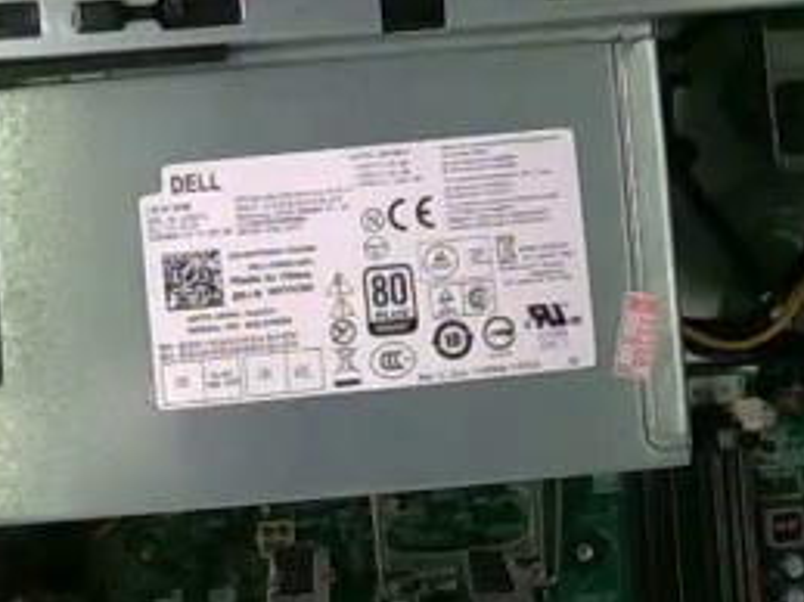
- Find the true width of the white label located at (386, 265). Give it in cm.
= 4
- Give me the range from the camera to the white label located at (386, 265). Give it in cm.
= 22
